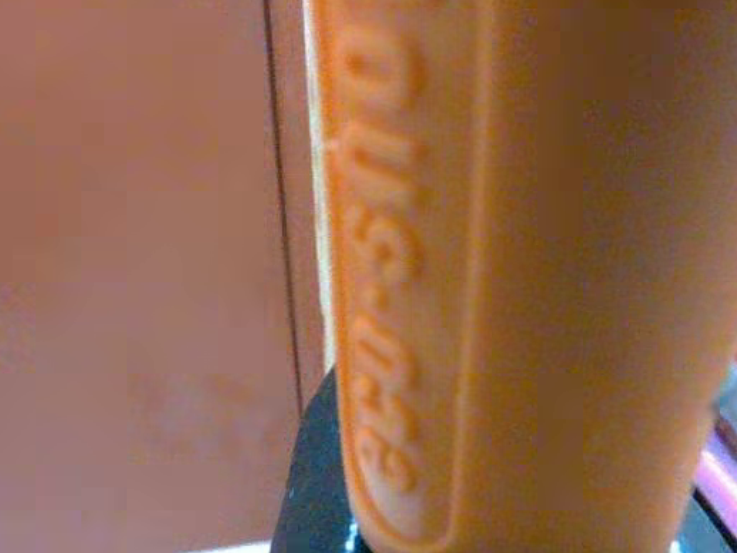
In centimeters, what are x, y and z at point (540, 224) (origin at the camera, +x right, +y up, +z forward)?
(1.5, 0.4, 4.7)

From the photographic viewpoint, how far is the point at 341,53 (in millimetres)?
54

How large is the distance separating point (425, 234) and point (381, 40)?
1.8 cm

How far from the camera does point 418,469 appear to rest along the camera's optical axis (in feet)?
0.21

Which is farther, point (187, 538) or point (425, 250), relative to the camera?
point (187, 538)

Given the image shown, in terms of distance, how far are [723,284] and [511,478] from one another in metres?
0.03

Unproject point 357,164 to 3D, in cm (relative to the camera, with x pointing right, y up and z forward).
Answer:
(-0.1, 1.1, 5.7)

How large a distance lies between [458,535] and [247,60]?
0.60 metres

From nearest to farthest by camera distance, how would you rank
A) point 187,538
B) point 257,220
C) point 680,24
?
point 680,24
point 257,220
point 187,538

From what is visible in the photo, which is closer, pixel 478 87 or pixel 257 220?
pixel 478 87

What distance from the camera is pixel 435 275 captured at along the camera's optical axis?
55 mm

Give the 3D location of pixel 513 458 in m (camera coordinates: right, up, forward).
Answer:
(0.015, -0.018, 0.057)

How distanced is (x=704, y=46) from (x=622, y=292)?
0.02 metres

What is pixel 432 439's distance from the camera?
0.202 feet

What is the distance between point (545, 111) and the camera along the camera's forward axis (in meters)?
0.04

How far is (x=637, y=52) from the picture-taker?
4.0 centimetres

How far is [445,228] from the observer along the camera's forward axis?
5.2 cm

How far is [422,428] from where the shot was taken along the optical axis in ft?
0.20

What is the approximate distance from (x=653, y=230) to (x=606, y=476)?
2.6cm

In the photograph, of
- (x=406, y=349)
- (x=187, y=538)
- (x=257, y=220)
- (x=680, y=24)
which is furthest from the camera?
(x=187, y=538)

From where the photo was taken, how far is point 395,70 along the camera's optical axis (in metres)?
0.05

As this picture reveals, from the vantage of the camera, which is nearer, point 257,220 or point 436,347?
point 436,347

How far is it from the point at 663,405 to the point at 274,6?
23.69 inches
